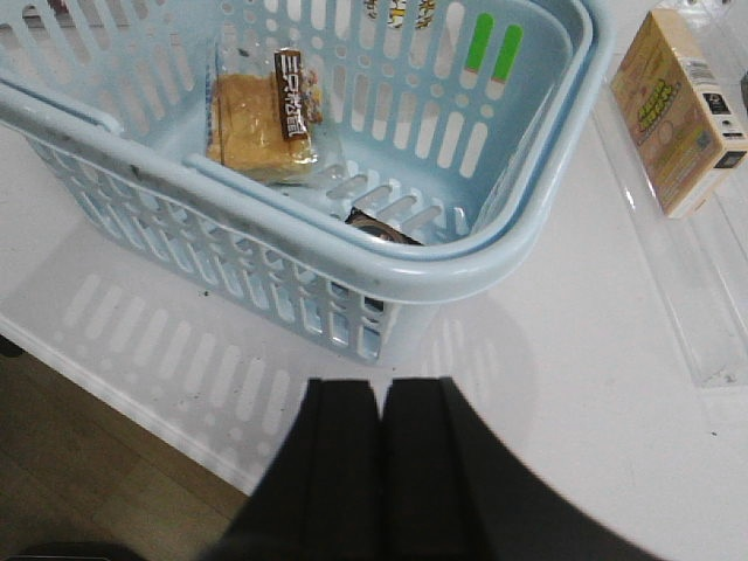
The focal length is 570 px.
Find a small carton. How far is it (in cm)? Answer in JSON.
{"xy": [690, 137], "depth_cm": 43.4}
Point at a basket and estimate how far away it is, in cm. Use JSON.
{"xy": [461, 102], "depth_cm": 39.9}
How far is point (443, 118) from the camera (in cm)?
40.7
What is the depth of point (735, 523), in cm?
35.7
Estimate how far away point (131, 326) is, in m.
0.39
